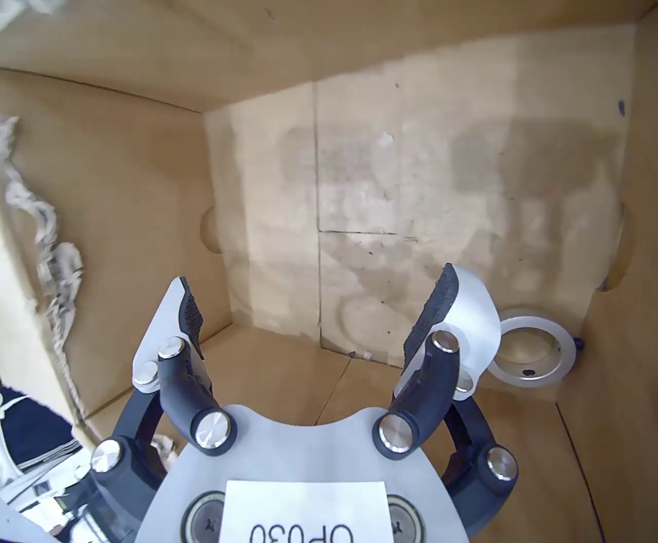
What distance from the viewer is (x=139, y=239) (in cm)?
19.2

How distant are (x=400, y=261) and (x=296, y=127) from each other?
12.8 cm

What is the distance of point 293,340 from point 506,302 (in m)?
0.182

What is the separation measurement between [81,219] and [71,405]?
5.03 inches

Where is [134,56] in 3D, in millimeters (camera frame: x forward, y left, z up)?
(125, 96, 113)

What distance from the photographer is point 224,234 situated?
25.4cm

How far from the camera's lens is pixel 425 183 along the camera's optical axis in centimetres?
15.6

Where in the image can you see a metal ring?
(529, 377)

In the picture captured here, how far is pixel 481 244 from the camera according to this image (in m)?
0.150

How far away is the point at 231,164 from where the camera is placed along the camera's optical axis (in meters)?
0.226

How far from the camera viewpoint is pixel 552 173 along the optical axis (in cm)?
12.3

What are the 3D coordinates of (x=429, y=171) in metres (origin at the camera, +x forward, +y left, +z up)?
(0.153, -0.074, 0.060)

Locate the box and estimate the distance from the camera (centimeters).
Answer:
(129,205), 18.3 centimeters

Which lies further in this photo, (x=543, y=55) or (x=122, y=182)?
(x=122, y=182)

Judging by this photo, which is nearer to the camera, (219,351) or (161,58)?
(161,58)

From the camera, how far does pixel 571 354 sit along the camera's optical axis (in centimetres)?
13.4

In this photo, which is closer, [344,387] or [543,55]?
[543,55]

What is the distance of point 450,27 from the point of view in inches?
4.42

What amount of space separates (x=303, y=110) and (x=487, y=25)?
0.120m
